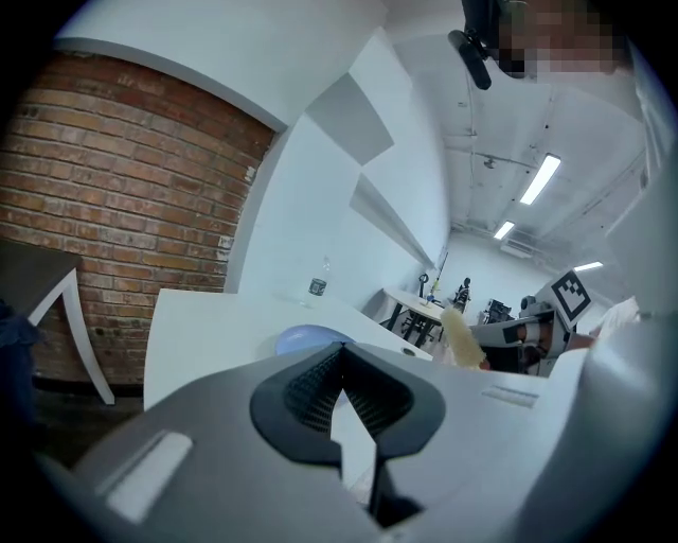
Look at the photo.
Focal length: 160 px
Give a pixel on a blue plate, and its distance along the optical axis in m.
column 308, row 340, 0.4m
